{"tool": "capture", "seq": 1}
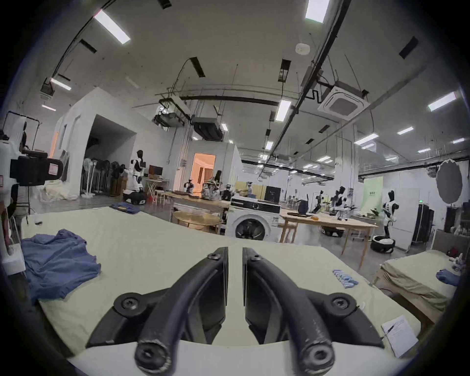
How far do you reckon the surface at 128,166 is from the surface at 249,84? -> 5.84 meters.
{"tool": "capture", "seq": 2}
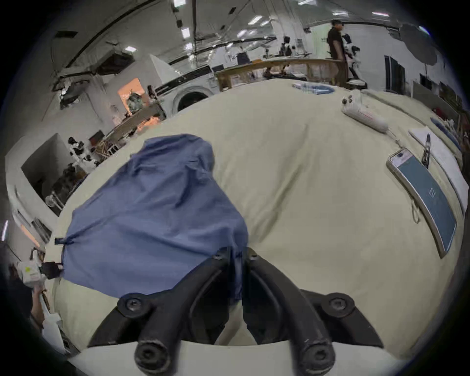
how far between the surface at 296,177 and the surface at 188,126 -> 0.39 meters.
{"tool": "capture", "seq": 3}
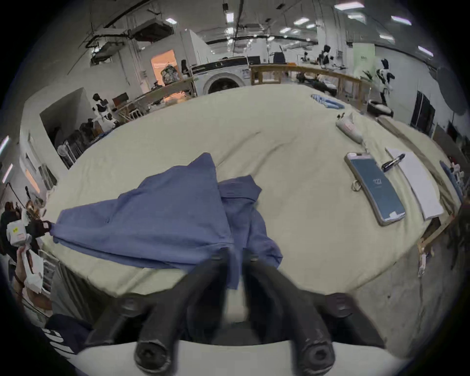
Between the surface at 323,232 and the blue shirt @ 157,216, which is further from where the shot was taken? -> The blue shirt @ 157,216.
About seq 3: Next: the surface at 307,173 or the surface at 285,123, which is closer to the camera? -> The surface at 307,173.
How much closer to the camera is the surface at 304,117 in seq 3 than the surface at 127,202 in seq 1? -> 2.81 meters.
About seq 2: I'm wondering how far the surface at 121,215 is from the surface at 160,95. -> 1.32 meters.
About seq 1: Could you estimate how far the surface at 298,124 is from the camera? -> 7.14 meters.
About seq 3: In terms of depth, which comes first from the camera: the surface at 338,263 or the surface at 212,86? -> The surface at 338,263.
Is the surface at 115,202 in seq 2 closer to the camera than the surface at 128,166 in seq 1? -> Yep.
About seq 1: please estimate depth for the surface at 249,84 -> 4.79 meters.
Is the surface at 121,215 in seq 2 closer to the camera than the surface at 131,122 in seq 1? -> Yep.
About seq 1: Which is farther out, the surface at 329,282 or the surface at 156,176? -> The surface at 156,176.
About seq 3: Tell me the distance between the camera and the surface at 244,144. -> 0.29 meters.
